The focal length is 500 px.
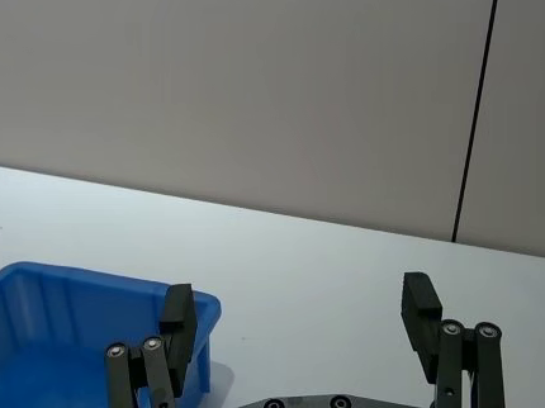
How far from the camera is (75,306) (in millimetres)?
395

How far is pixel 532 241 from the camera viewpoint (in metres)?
0.542

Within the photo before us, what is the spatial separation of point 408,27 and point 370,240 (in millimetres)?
235

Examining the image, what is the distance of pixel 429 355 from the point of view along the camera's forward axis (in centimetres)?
14.2

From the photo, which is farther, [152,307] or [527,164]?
[527,164]

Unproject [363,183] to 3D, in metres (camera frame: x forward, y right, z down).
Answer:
(0.575, 0.105, -0.025)

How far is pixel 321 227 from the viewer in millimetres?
591

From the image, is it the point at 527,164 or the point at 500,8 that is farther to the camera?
the point at 527,164

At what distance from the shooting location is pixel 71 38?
607 mm

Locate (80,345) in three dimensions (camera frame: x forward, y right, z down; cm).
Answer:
(41.1, -15.3, 11.2)

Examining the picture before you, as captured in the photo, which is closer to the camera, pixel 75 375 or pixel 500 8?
pixel 75 375

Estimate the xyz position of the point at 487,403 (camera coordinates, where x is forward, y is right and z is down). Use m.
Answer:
(0.121, 0.051, 0.048)

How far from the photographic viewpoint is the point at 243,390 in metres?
0.381

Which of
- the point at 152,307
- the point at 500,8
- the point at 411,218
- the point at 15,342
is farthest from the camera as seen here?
the point at 411,218

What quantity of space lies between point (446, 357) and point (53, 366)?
347 mm

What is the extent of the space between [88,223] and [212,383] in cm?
29.4

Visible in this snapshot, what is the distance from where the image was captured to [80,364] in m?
0.398

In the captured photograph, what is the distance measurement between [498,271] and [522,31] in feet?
0.795

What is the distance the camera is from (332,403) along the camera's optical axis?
107 millimetres

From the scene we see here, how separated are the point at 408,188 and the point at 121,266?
12.68 inches

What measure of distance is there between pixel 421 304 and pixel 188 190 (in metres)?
0.532

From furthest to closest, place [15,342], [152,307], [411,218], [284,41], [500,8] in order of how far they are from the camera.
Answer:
[411,218] > [284,41] > [500,8] > [15,342] > [152,307]

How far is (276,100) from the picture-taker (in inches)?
22.17
